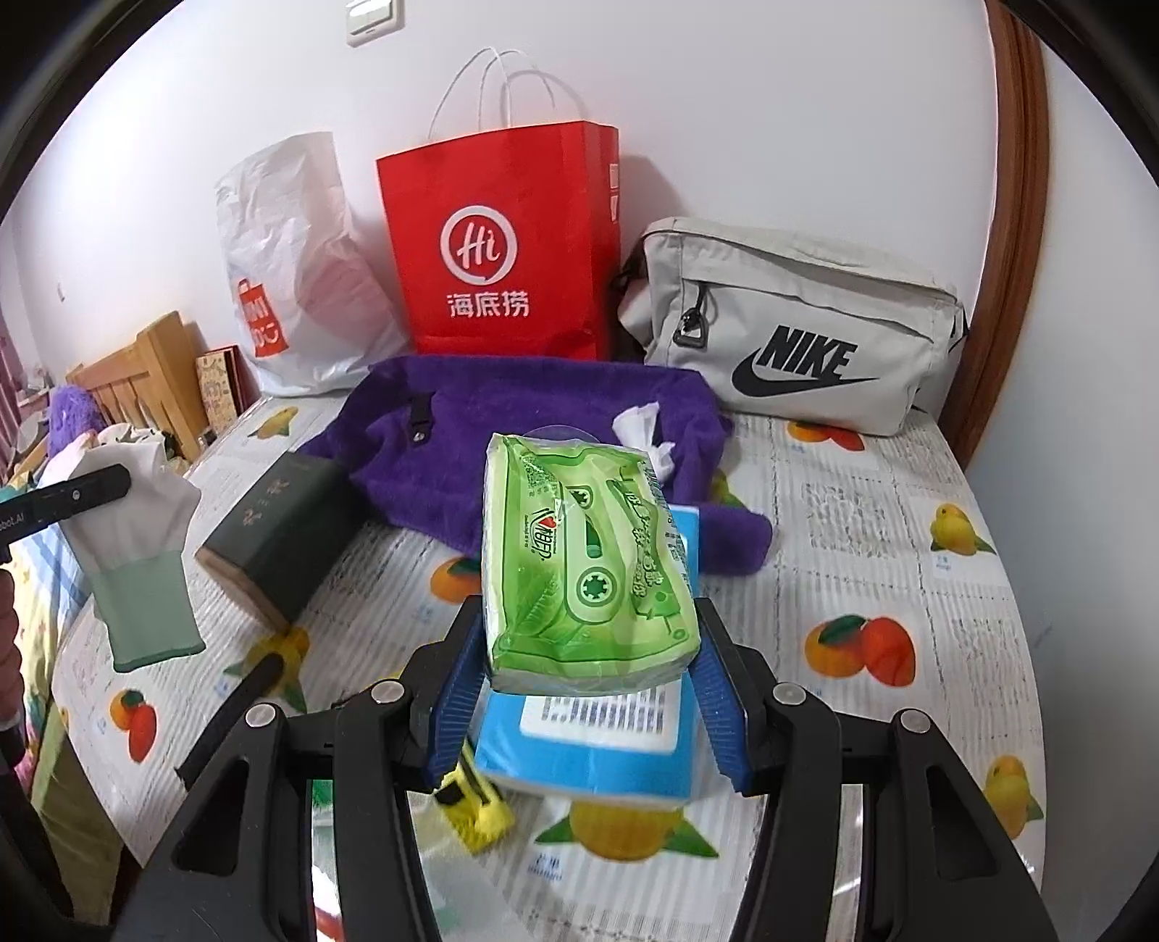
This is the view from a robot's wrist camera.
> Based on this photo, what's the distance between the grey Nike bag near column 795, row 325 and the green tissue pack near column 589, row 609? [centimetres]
35.7 centimetres.
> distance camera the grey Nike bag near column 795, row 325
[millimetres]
350 millimetres.
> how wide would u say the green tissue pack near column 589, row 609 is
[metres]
0.051 metres.
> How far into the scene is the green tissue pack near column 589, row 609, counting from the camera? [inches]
3.9 inches.
